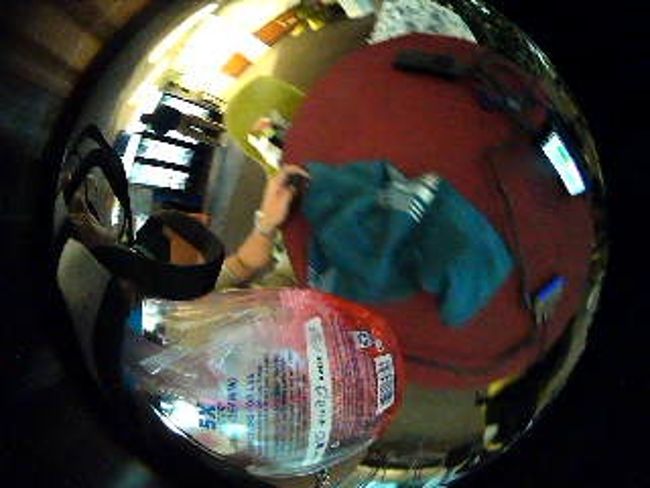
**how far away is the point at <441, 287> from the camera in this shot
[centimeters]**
14.9 cm.

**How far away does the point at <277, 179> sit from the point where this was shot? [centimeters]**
27.8 cm.

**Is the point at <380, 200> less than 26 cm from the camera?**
Yes.

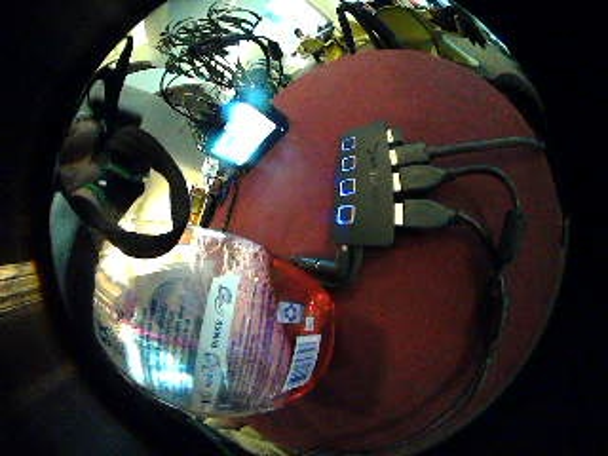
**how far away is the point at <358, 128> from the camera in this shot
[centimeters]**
11.0 cm.

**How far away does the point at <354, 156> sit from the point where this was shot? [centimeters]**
10.6 cm.

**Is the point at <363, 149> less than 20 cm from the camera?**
Yes.

